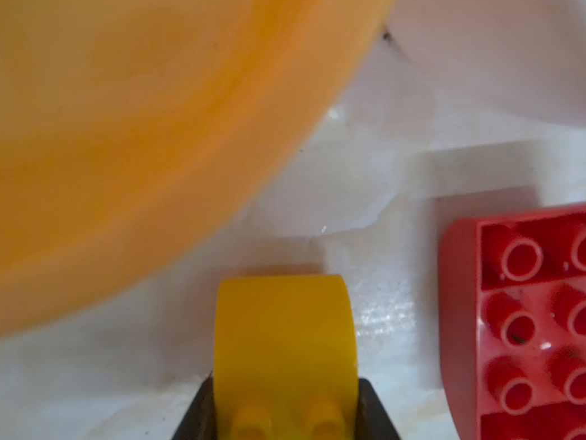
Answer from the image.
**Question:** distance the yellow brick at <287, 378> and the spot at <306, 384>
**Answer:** 0.4 centimeters.

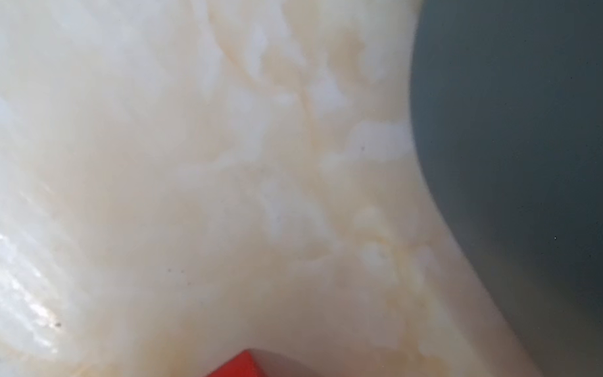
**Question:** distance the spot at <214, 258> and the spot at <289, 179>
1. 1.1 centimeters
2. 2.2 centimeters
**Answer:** 2.

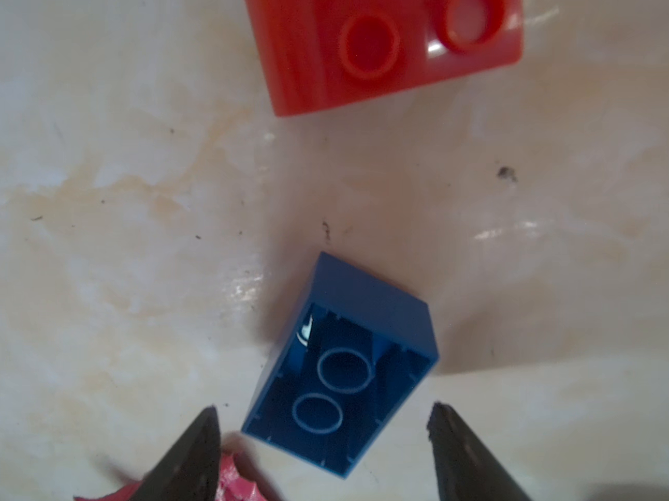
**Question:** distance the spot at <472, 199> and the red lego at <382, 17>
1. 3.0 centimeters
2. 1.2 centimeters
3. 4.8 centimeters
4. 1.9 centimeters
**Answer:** 3.

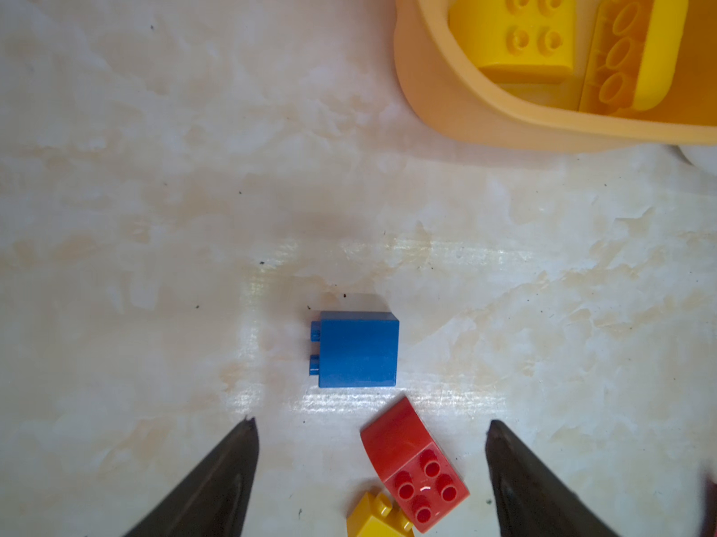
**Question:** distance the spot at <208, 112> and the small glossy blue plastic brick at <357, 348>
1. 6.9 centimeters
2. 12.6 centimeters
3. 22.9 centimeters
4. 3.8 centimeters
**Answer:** 2.

